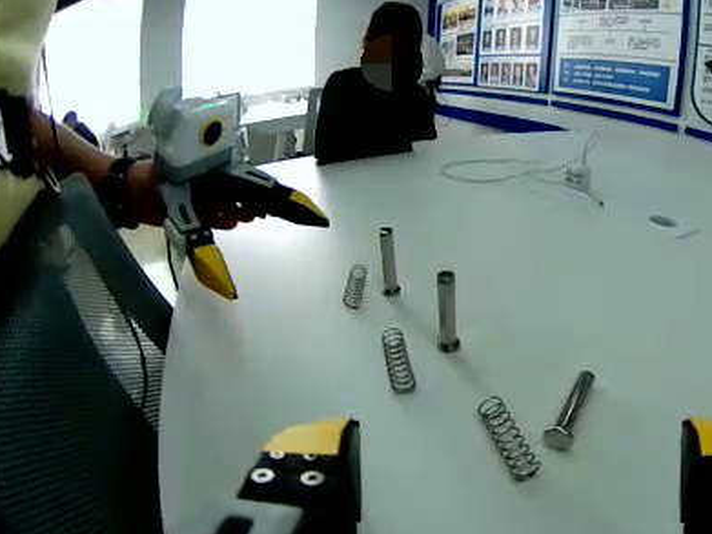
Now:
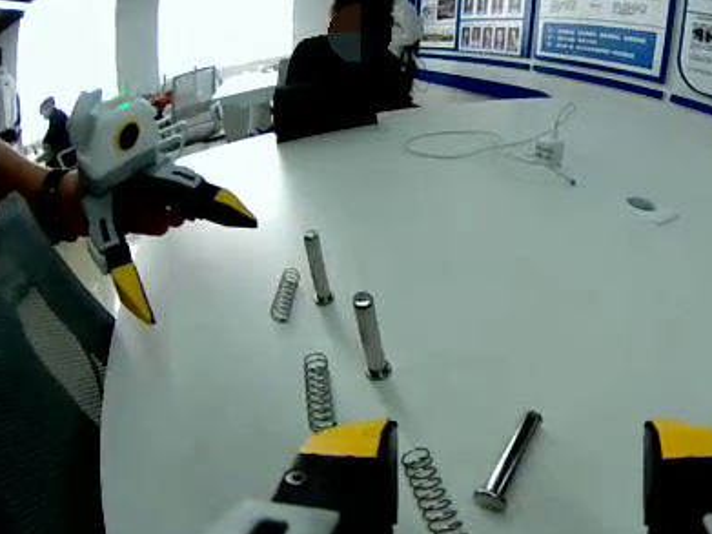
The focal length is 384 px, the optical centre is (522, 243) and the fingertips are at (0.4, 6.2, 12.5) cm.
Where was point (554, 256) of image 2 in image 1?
[591, 261]
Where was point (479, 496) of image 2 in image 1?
[550, 434]
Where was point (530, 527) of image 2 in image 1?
[592, 462]
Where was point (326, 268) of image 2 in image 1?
[395, 263]
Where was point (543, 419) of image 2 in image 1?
[595, 378]
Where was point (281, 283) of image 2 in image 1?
[350, 277]
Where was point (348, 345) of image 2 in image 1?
[419, 326]
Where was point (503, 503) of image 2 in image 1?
[570, 440]
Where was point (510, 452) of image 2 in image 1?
[574, 401]
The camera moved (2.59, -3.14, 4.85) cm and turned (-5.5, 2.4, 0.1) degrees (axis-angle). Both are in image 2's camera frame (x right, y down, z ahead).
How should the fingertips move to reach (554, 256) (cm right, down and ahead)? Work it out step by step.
Same point in image 1: (591, 261)
Lens distortion: small
Corrected for the turn = (591, 261) rotated by (5.5, -2.4, -0.1) degrees = (575, 224)
Disparity in y = 224 − 256 = -32 px
Pixels from centre = 224 − 243 = -19 px
Depth = (focal length × move down − pixels from centre × move ahead) ÷ disparity = (384 × (-3.14) − (-19) × 4.85) ÷ (-32) = (-1205.76 − (-92.15)) ÷ (-32) = -1113.61 ÷ (-32) = 34.8 cm
Right of the camera = (x − centre x) × depth ÷ focal length = (554 − 522) × 34.8 ÷ 384 = 2.9 cm
Down from the camera = (y − centre y) × depth ÷ focal length = (256 − 243) × 34.8 ÷ 384 = 1.2 cm
From the fingertips = (right, down, depth) − fingertips = (2.9, 1.2, 34.8) − (0.4, 6.2, 12.5) = (2.5, -5.0, 22.3) cm
Would the fingertips close on that exact spot? no
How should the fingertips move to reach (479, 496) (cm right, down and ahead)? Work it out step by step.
Same point in image 1: (550, 434)
Lens distortion: too large to triangulate
Depth by eye ≈ 14.5 cm
Right of the camera ≈ -1.9 cm
Down from the camera ≈ 11.4 cm
From the fingertips = (right, down, depth) − fingertips = (-1.9, 11.4, 14.5) − (0.4, 6.2, 12.5) = (-2.3, 5.2, 2.0) cm
Would the fingertips close on that exact spot? no
